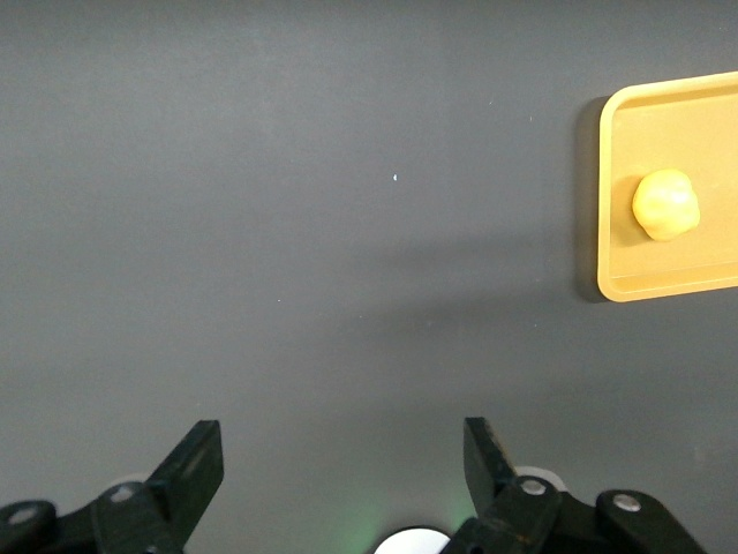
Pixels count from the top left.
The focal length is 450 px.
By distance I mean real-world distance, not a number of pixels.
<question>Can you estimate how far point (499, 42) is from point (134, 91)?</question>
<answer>0.427 m.</answer>
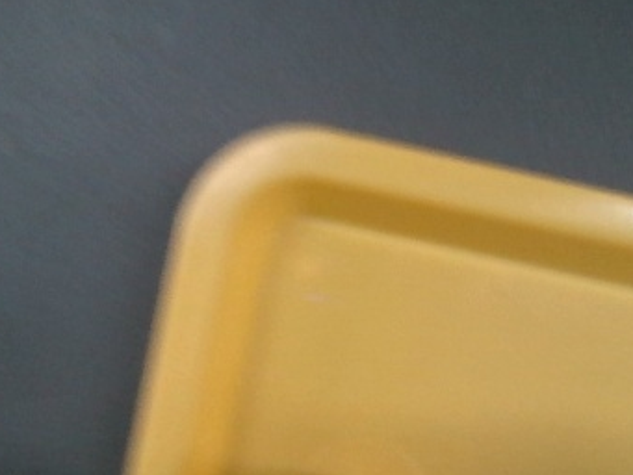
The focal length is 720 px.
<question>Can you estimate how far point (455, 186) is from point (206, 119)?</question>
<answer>0.085 m.</answer>
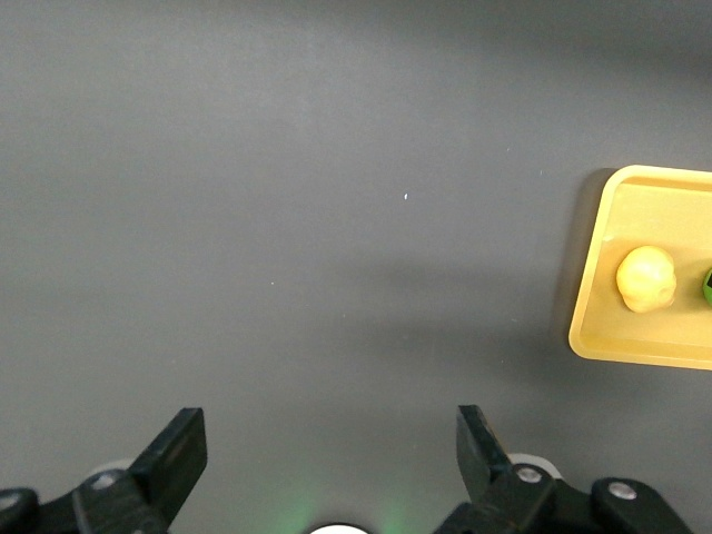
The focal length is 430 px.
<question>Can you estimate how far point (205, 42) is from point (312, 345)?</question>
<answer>0.421 m.</answer>
